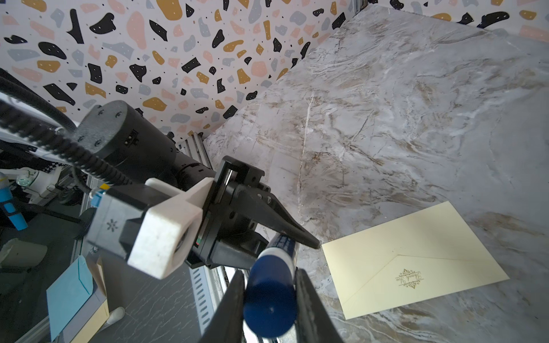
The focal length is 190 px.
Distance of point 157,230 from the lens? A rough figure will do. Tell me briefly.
Measured from the camera, point 157,230 is 10 centimetres away.

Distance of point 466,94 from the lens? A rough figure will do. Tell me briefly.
Measured from the camera, point 466,94 is 38 centimetres away.

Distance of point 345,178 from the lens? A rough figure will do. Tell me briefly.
Measured from the camera, point 345,178 is 40 centimetres away.

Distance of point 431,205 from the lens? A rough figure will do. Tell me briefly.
Measured from the camera, point 431,205 is 32 centimetres away.

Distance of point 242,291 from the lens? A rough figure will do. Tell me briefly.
Measured from the camera, point 242,291 is 8 centimetres away.

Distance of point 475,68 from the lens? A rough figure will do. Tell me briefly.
Measured from the camera, point 475,68 is 40 centimetres away.

